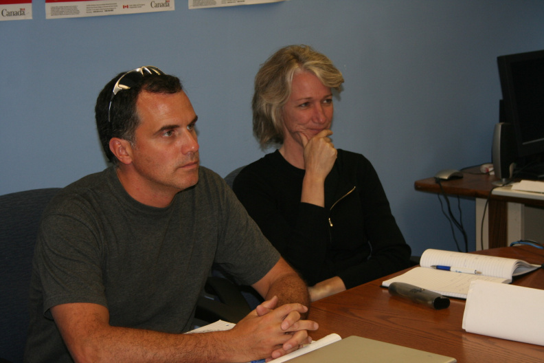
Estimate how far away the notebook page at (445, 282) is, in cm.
258.2
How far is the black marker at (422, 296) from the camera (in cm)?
249.7
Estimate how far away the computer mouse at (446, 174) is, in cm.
348.3
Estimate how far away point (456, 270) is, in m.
2.629
